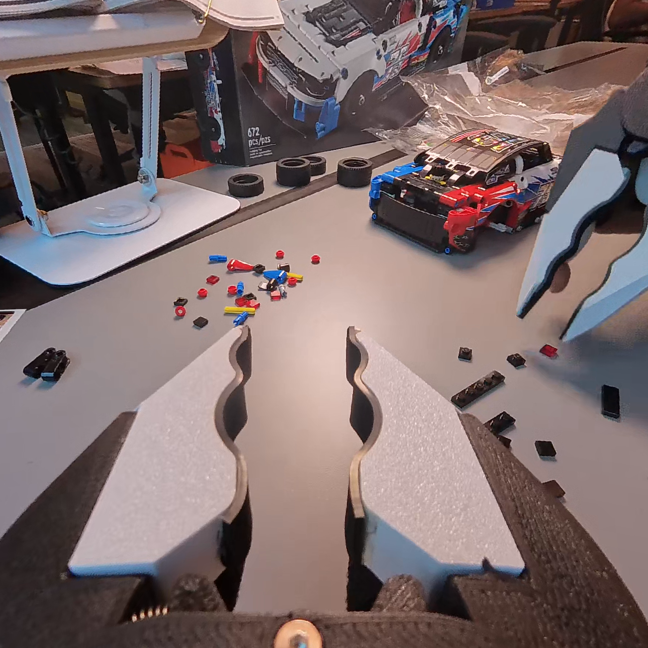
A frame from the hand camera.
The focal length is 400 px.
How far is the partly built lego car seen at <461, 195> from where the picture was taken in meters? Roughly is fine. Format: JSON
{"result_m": 0.39}
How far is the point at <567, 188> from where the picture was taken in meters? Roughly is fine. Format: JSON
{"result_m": 0.27}
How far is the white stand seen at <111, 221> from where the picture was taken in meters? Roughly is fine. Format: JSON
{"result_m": 0.41}
